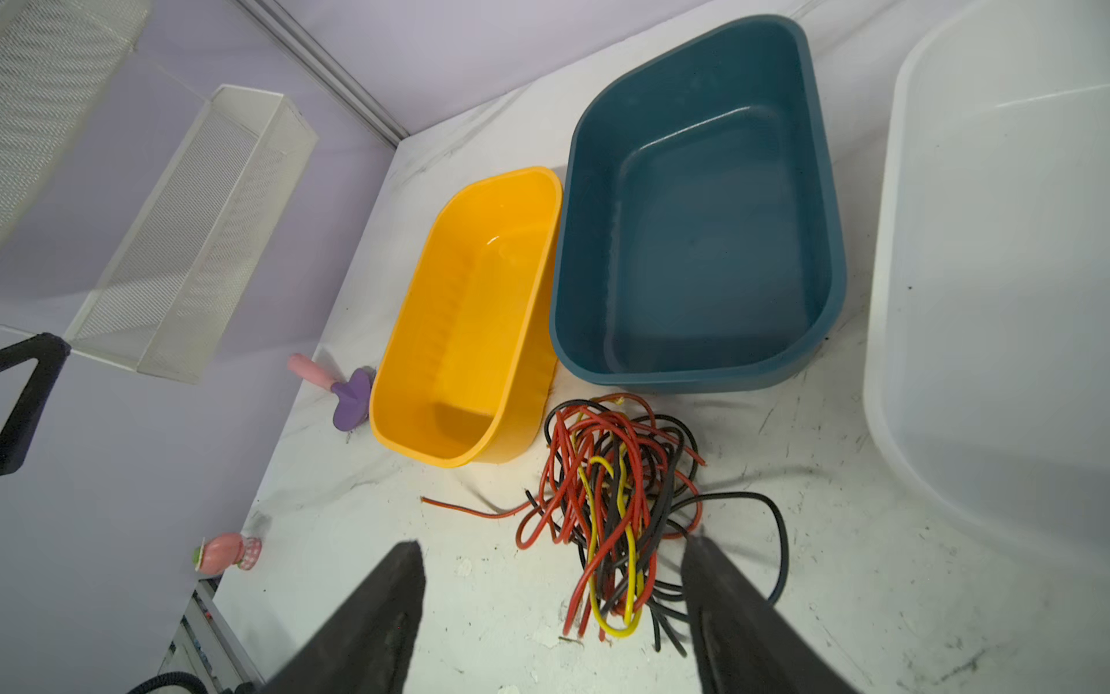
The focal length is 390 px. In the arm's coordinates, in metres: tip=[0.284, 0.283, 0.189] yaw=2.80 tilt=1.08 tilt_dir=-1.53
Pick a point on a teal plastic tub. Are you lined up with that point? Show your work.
Teal plastic tub: pixel (691, 240)
Where the gripper would land if it went straight down: (720, 556)
Error right in the image ≈ 0.022 m (measured in the arm's xy plane; from this camera angle, the point appears left of the landing spot)
Error up in the image ≈ 0.200 m
Image right, in the arm's axes = (cos(yaw), sin(yaw)) = (cos(2.80), sin(2.80)) = (-0.942, 0.335)
Image up, in the arm's axes = (-sin(yaw), cos(yaw)) = (-0.335, -0.942)
Move = error right × image right + error up × image up = 0.022 × (-0.942, 0.335) + 0.200 × (-0.335, -0.942) = (-0.088, -0.181) m
New position = tip + move = (0.284, 0.283) + (-0.088, -0.181) = (0.196, 0.102) m
Distance to move = √((-0.088)² + (-0.181)²) = 0.201 m
Lined up (within 0.02 m)? 0.201 ≥ 0.02, so no
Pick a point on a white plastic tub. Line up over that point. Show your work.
White plastic tub: pixel (990, 270)
Where the gripper would land if it went straight down: (720, 556)
Error right in the image ≈ 0.157 m
Error up in the image ≈ 0.119 m
Image right, in the arm's axes = (cos(yaw), sin(yaw)) = (cos(2.80), sin(2.80)) = (-0.942, 0.335)
Image up, in the arm's axes = (-sin(yaw), cos(yaw)) = (-0.335, -0.942)
Move = error right × image right + error up × image up = 0.157 × (-0.942, 0.335) + 0.119 × (-0.335, -0.942) = (-0.188, -0.060) m
New position = tip + move = (0.284, 0.283) + (-0.188, -0.060) = (0.096, 0.223) m
Distance to move = √((-0.188)² + (-0.060)²) = 0.197 m
Lined up before the move (within 0.02 m)? 0.197 ≥ 0.02, so no
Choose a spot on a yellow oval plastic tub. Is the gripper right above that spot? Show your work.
Yellow oval plastic tub: pixel (474, 313)
Where the gripper would land if it went straight down: (720, 556)
Error right in the image ≈ -0.200 m
Error up in the image ≈ 0.214 m
Image right, in the arm's axes = (cos(yaw), sin(yaw)) = (cos(2.80), sin(2.80)) = (-0.942, 0.335)
Image up, in the arm's axes = (-sin(yaw), cos(yaw)) = (-0.335, -0.942)
Move = error right × image right + error up × image up = -0.200 × (-0.942, 0.335) + 0.214 × (-0.335, -0.942) = (0.117, -0.269) m
New position = tip + move = (0.284, 0.283) + (0.117, -0.269) = (0.401, 0.014) m
Distance to move = √(0.117² + (-0.269)²) = 0.293 m
Lined up (within 0.02 m)? 0.293 ≥ 0.02, so no
